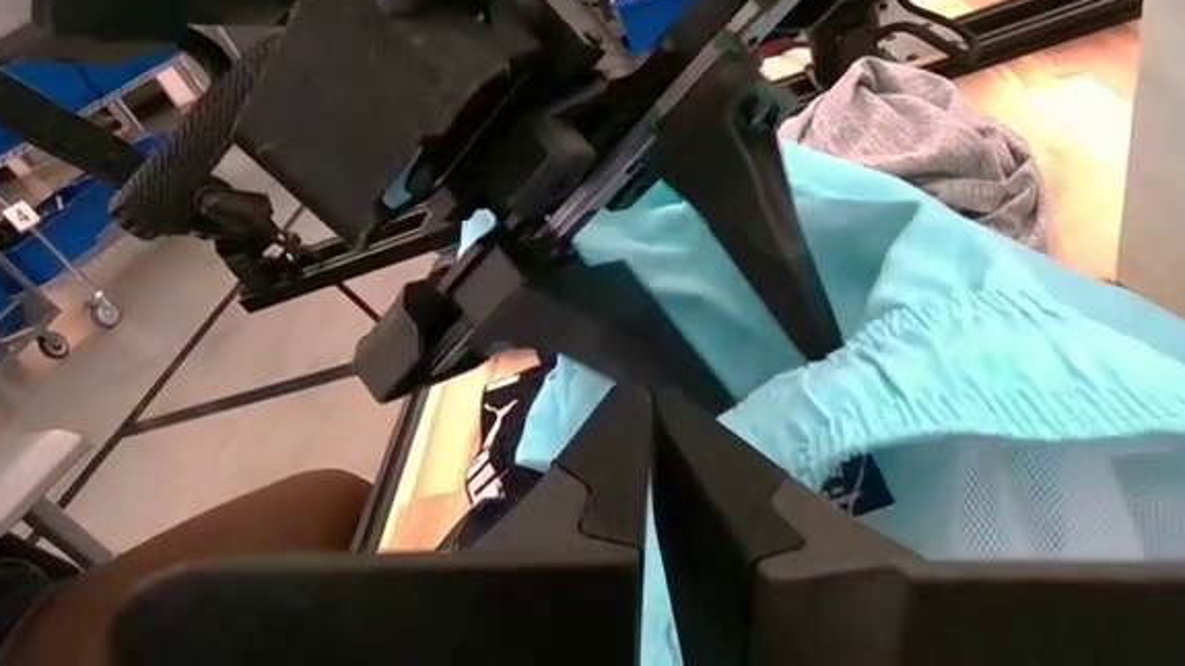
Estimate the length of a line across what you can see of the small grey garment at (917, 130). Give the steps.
Real size ≈ 12.8 cm
Edges: (827, 91), (1041, 186)
Size in pixels = sqrt((1041 - 827)^2 + (186 - 91)^2) = 234 px
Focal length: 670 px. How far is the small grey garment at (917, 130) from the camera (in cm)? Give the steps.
Depth = focal length * real size / size in pixels = 670 * 12.8 / 234 = 36.6 cm
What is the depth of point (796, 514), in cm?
6.5
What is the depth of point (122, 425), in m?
2.35
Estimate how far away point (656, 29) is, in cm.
196.7
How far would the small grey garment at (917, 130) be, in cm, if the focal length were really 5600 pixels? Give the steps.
Depth = focal length * real size / size in pixels = 5600 * 12.8 / 234 = 306.3 cm
